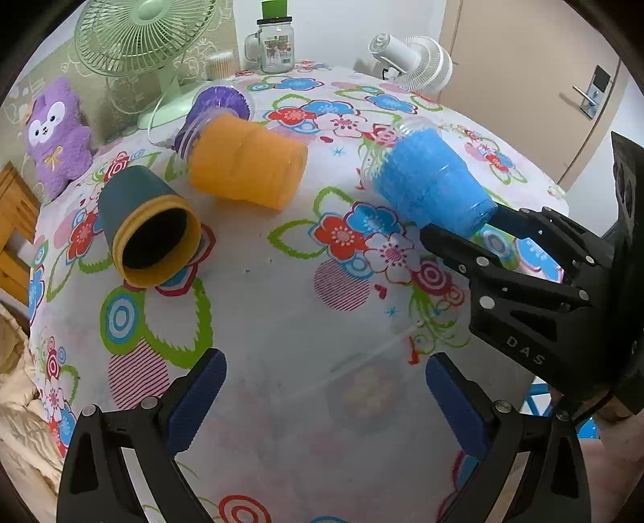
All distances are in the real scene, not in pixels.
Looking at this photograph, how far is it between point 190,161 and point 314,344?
14.7 cm

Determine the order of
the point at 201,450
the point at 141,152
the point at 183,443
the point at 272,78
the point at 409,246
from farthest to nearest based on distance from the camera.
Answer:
the point at 272,78 > the point at 141,152 > the point at 409,246 > the point at 201,450 > the point at 183,443

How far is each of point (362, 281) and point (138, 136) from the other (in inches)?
17.09

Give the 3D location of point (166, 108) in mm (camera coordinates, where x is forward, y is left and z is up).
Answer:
(281, 270, 293)

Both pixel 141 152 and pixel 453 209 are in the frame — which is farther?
pixel 141 152

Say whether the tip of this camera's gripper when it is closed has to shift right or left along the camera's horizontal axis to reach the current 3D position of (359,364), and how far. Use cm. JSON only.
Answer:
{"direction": "right", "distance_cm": 2.1}

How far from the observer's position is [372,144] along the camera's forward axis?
0.238 meters

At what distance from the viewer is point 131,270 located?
135 millimetres

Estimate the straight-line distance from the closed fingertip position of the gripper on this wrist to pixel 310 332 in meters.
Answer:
0.016

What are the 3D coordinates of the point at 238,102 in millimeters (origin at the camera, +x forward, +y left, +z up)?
(196, 88, 183)

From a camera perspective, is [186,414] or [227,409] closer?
[186,414]

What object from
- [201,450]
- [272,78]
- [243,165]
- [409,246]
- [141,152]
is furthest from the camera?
[272,78]

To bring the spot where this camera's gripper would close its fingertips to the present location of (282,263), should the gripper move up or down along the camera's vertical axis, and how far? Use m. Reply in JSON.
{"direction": "up", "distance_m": 0.046}

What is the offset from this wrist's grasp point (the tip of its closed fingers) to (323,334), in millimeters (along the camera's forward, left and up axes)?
(13, 0, 2)

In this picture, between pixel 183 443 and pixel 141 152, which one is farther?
pixel 141 152

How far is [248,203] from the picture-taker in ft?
0.626

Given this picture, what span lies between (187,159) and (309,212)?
0.336ft

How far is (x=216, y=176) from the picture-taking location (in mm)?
148

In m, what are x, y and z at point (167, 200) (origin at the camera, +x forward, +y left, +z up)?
(0.124, 0.096, 0.049)

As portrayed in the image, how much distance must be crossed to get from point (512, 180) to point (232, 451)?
0.400 m

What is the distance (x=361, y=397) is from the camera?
12.7 centimetres

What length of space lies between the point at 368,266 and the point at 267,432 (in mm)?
122

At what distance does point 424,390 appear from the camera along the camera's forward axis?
128mm

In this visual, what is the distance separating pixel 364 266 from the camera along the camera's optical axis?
0.165 metres

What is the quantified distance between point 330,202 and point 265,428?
6.60 inches

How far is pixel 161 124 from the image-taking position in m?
0.285

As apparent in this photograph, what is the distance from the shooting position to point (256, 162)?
0.471 ft
